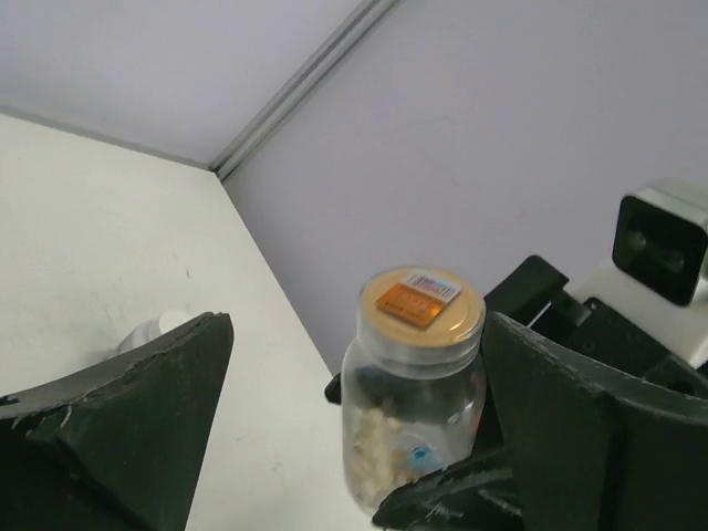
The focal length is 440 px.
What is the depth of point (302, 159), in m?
0.691
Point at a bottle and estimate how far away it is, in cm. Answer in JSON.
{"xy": [414, 381], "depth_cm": 12.8}
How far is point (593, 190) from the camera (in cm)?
51.0
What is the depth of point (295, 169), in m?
0.696
